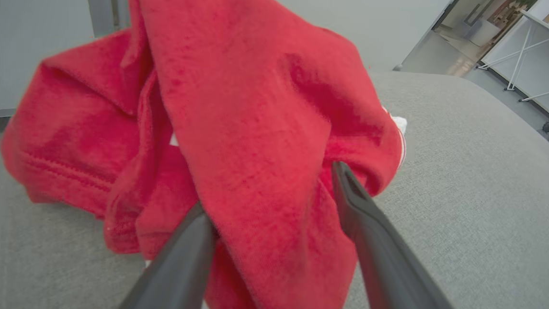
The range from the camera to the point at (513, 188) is 28.8 cm.
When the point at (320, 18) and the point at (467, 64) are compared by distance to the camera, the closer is the point at (320, 18).
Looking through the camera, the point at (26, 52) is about 41.2 cm away.
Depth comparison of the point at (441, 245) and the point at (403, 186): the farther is the point at (403, 186).
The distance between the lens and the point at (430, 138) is 30.6 cm.
